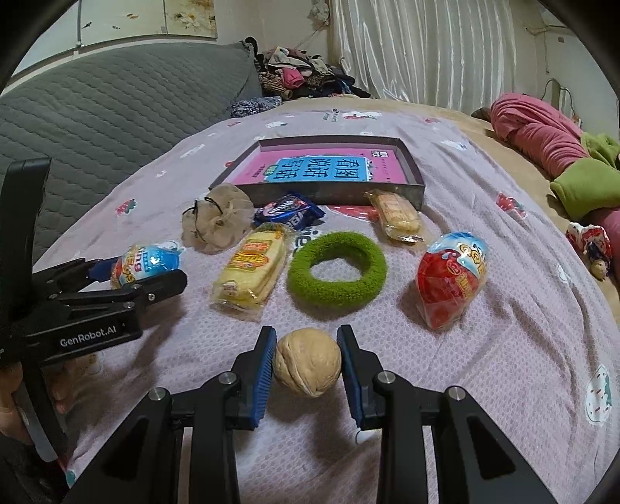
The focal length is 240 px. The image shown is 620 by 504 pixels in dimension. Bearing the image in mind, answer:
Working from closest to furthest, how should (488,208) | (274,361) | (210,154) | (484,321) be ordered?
(274,361) → (484,321) → (488,208) → (210,154)

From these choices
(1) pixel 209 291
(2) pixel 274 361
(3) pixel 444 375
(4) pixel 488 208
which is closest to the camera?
(2) pixel 274 361

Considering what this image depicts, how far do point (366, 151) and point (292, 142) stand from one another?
6.28 inches

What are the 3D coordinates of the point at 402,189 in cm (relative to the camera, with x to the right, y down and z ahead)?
(11.7, -10.2, 26.9)

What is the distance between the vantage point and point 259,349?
94 millimetres

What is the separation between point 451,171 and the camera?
34.9 cm

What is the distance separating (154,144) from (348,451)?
998 millimetres

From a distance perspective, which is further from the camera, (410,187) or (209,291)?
(410,187)

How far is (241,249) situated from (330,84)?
1981mm

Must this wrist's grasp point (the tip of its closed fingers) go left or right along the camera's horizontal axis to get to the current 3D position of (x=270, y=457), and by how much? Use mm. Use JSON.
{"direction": "left", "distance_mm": 22}

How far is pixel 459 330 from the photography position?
0.148 meters

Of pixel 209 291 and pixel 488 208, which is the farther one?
pixel 488 208

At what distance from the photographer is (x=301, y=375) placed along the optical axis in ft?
0.296

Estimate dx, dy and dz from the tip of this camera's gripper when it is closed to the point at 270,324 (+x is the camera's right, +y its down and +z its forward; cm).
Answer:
(-2.9, 0.3, 4.2)

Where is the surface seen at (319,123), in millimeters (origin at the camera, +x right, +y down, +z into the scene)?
(35, -433, 603)

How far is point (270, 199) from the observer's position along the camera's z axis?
12.28 inches

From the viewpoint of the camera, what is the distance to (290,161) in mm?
423

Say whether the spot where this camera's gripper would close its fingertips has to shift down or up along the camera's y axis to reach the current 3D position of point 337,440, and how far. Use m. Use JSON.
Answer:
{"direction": "down", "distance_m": 0.059}

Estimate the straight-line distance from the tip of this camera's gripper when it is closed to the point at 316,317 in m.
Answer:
0.043

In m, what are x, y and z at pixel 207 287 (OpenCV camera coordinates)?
(-0.093, 0.015, 0.206)

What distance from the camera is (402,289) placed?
7.02 inches

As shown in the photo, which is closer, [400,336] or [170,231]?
[400,336]

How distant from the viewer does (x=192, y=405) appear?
6.4 centimetres

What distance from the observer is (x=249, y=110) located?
1071mm

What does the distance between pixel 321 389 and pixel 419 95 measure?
2809 mm

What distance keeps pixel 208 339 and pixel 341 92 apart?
2.099 meters

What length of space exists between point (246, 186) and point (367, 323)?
24.5 centimetres
